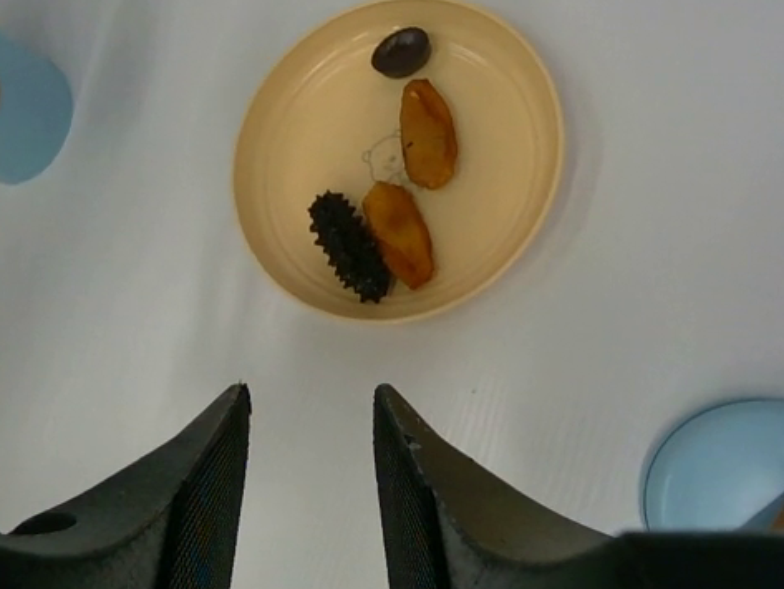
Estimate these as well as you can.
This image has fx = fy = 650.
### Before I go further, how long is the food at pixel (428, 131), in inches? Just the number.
2.6

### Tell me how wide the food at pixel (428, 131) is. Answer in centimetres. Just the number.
3.0

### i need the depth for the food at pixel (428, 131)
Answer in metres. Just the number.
0.369

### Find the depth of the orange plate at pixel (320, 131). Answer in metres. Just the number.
0.416

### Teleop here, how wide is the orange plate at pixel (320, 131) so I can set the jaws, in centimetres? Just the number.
19.7

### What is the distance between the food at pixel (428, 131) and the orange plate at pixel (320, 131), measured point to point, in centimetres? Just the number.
7.8

